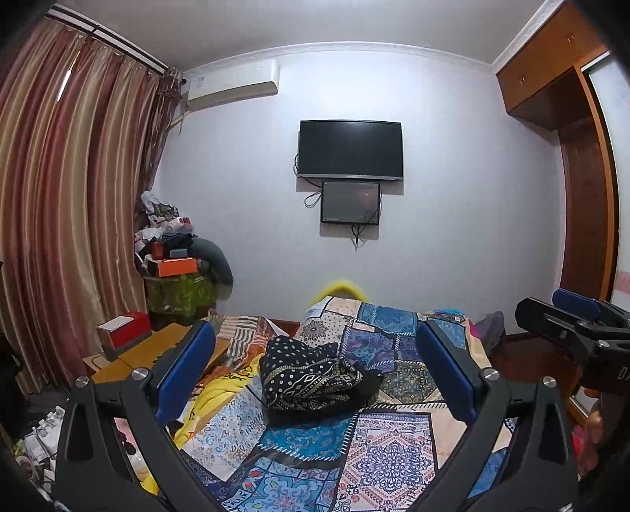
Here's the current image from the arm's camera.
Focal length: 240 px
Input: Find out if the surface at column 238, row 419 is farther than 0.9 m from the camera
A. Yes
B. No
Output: B
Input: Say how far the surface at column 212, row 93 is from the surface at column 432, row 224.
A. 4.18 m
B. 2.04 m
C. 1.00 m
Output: B
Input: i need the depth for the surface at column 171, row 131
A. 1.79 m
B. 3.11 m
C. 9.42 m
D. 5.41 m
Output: A
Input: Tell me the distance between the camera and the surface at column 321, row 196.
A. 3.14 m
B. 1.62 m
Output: B
